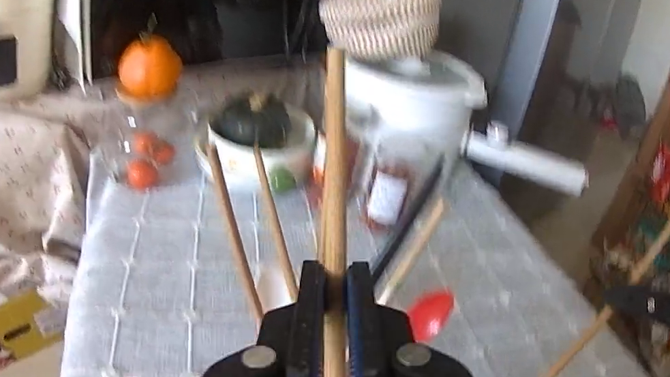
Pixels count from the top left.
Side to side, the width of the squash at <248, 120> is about 4 in.
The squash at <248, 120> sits 21 in from the camera.
